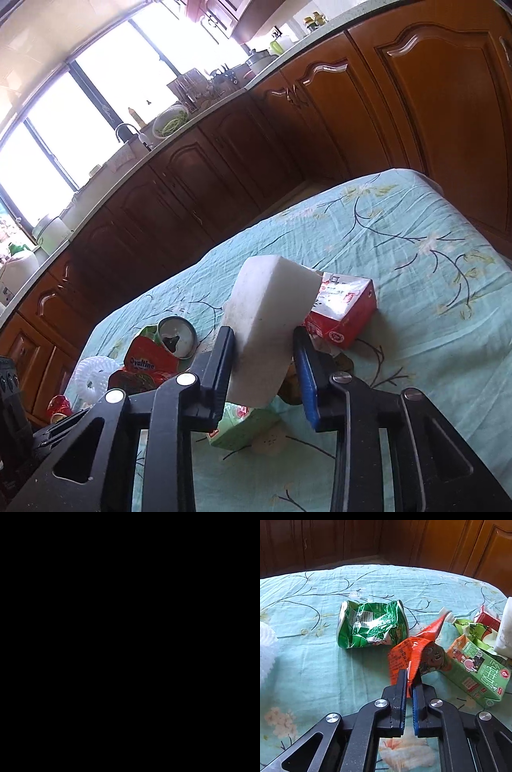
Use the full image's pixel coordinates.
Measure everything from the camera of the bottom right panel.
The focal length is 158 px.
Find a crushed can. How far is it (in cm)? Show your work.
Location: (371, 624)
Edges: (338, 625), (406, 620)
Apparent size = sqrt((406 - 338)^2 + (625 - 620)^2) = 68 px
Actual size: about 6.9 cm
Depth = focal length * actual size / apparent size = 158 * 6.9 / 68 = 16.0 cm
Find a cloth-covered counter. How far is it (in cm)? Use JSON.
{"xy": [299, 684], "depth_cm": 12.8}
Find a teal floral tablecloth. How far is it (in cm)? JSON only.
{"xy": [286, 608], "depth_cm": 19.0}
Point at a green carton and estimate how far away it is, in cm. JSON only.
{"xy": [475, 672], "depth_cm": 14.9}
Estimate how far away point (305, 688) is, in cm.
12.8
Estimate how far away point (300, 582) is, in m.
0.236
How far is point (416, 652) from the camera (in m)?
0.112
